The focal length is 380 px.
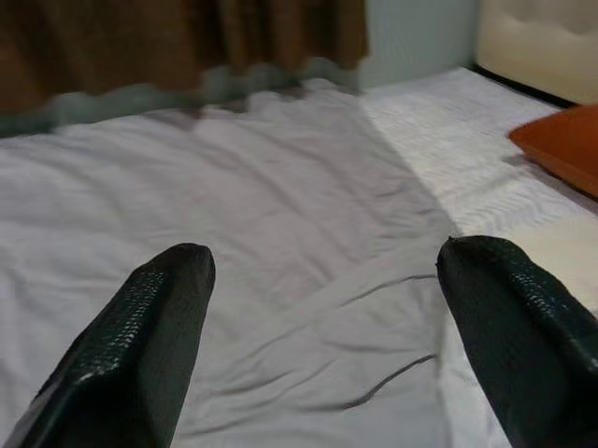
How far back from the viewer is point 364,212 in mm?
599

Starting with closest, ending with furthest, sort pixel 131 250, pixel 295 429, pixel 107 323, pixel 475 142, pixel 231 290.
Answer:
pixel 107 323
pixel 295 429
pixel 231 290
pixel 131 250
pixel 475 142

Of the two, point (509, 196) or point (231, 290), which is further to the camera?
point (509, 196)

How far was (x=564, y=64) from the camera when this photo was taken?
821mm

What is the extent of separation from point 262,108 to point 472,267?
0.910m

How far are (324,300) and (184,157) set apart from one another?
49.4 centimetres

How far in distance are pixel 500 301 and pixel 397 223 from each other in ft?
1.659

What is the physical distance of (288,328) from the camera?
1.381 feet

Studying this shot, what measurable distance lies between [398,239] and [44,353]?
0.469 metres

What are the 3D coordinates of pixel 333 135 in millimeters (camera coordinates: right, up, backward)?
(64, 194, -816)

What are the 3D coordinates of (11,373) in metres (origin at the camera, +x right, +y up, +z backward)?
(-0.331, -0.168, -0.420)

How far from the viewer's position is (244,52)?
0.859 meters

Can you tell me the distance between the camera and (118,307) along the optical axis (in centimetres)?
6.6

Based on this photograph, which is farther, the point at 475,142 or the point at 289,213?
the point at 475,142

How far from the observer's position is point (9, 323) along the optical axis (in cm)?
47.7

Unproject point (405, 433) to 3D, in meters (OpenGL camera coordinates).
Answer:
(0.086, -0.175, -0.313)

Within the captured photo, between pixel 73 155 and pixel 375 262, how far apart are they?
0.721 meters

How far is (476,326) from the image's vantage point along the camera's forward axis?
0.083m

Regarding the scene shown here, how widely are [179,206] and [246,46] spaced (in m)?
0.441

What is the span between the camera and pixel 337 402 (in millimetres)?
341

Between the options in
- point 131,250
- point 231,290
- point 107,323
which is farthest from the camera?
point 131,250

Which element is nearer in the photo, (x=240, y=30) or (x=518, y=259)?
(x=518, y=259)

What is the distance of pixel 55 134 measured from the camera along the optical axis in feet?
2.938
